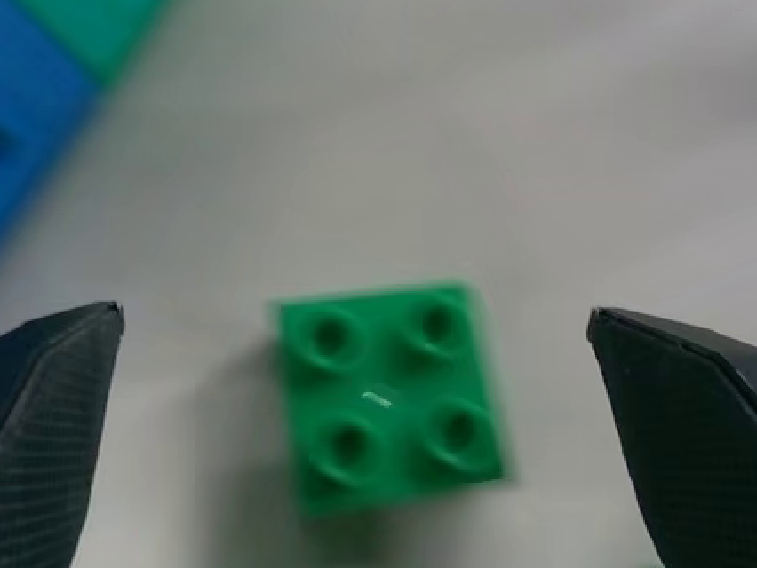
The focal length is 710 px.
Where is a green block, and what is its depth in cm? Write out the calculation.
Location: (393, 396)
Opposite edges: (372, 292), (404, 501)
Size in pixels = sqrt((404 - 372)^2 + (501 - 292)^2) = 211 px
Actual size ≈ 3.2 cm
Distance from the camera = focal length * actual size / size in pixels = 710 * 3.2 / 211 = 10.8 cm
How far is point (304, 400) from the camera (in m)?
0.107
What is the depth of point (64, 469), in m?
0.078
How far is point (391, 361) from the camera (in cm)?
10.8
